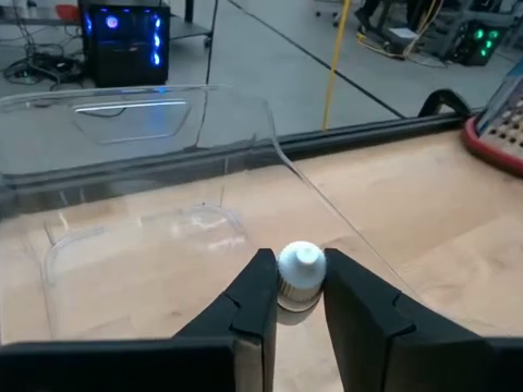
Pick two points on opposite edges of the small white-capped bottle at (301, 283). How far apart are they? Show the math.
Physical span ≈ 2.0 cm
Edges: (301, 241), (301, 311)
Apparent span = 311 − 241 = 70 px
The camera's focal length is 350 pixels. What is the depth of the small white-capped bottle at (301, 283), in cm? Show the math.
Distance from the camera = focal length × physical span ÷ apparent span = 350 × 2.0 ÷ 70 = 10.0 cm
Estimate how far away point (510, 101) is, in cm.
45.2
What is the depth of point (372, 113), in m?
2.670
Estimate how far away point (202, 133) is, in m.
0.286
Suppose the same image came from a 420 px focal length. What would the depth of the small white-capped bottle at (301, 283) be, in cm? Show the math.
Distance from the camera = focal length × physical span ÷ apparent span = 420 × 2.0 ÷ 70 = 12.0 cm
